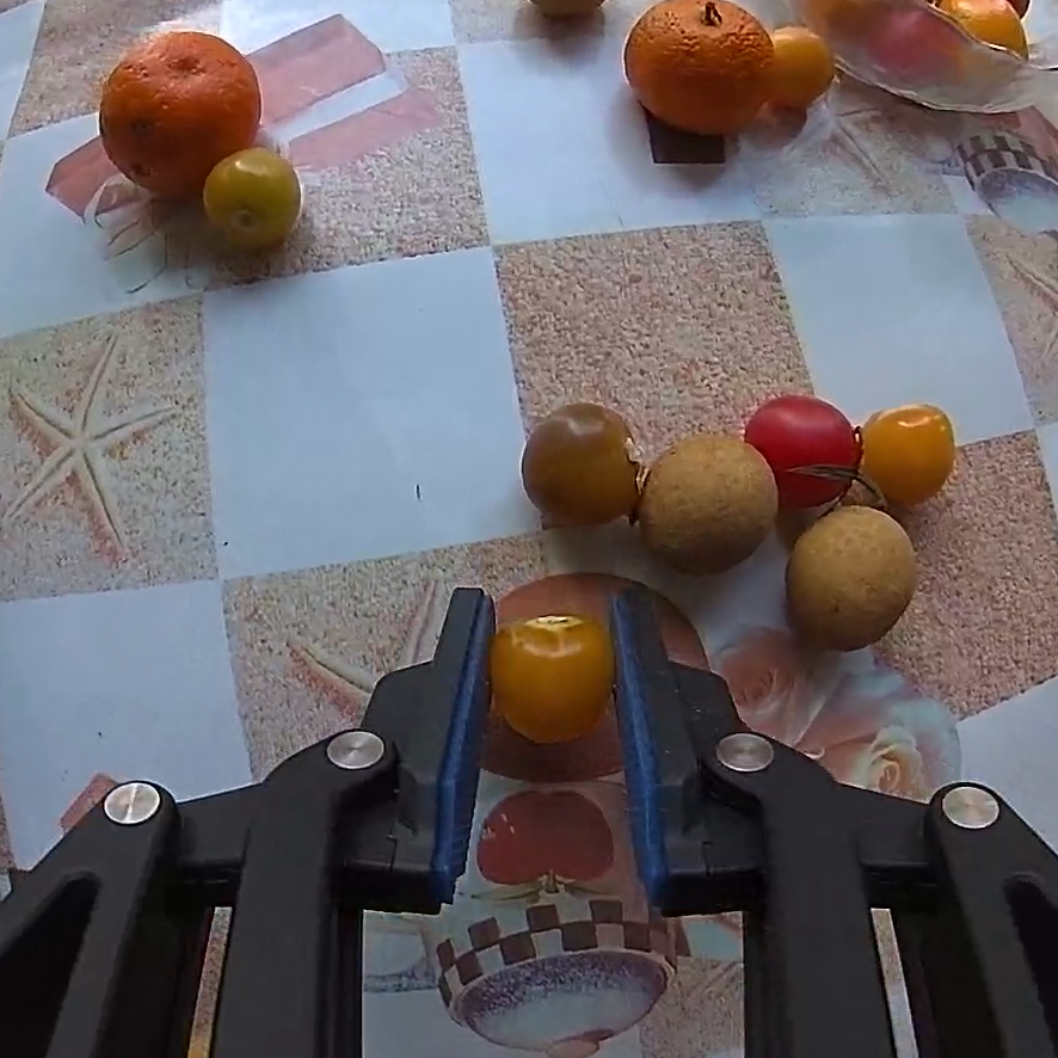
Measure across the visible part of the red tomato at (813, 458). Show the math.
True size ≈ 2.3 cm
Endpoints: (778, 397), (836, 497)
Size in pixels = √((836 − 778)² + (497 − 397)²) = 116 px
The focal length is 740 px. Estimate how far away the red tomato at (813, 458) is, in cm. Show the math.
Depth = focal length × true size / size in pixels = 740 × 2.3 / 116 = 14.7 cm
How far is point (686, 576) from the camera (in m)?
0.146
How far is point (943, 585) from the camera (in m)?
0.152
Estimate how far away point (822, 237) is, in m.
0.173
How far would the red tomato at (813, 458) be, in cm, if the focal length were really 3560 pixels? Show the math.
Depth = focal length × true size / size in pixels = 3560 × 2.3 / 116 = 70.6 cm
